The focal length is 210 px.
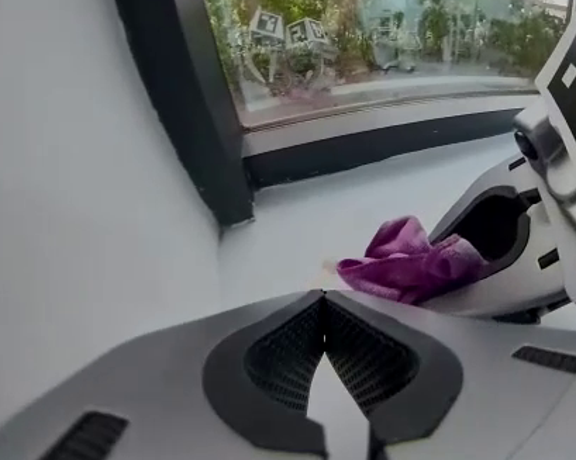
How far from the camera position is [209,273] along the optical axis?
0.195m

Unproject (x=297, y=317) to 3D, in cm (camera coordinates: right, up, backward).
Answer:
(0.4, -3.7, -9.0)

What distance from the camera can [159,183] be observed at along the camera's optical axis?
0.146 meters

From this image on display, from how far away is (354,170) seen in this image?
0.859 ft

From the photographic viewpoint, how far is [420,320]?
0.233 ft

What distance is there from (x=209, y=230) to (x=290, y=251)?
8.5cm

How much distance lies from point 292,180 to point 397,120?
165 mm

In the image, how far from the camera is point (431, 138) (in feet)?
0.797

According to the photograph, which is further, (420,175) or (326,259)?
(420,175)

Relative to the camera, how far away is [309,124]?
0.262m

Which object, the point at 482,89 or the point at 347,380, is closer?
the point at 347,380

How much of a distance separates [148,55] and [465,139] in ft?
1.361

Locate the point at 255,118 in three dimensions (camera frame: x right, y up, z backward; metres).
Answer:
(-0.052, 0.162, -0.286)

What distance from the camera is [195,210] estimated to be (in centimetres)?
19.4

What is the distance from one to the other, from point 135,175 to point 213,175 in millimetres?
79

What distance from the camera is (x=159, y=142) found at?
14.8 centimetres

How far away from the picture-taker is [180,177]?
0.576 ft

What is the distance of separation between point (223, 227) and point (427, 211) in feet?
0.747

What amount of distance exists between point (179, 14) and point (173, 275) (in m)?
0.179

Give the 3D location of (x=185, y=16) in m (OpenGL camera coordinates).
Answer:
(-0.082, 0.148, -0.101)

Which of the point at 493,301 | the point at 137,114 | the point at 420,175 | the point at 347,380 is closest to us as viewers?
the point at 493,301

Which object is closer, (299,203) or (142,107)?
(142,107)

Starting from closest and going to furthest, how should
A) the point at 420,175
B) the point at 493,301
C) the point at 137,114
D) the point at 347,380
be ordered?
the point at 493,301, the point at 347,380, the point at 137,114, the point at 420,175
